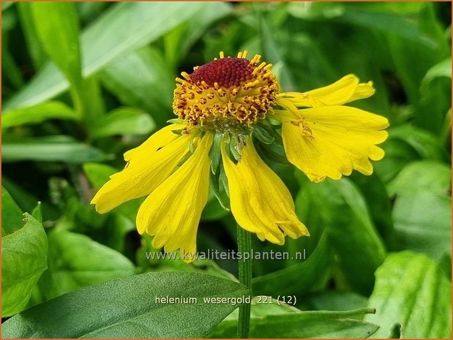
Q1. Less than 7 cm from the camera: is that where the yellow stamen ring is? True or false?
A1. False.

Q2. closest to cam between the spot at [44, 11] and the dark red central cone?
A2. The dark red central cone.

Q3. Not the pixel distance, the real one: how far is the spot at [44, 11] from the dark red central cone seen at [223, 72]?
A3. 8.9 cm.

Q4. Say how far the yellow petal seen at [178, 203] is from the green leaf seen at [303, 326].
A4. 3.4 cm.

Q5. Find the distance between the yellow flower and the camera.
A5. 17.0 cm.

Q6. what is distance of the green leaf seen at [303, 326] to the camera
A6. 18.0 cm.

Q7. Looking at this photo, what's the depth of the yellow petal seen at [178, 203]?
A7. 16.8 cm.

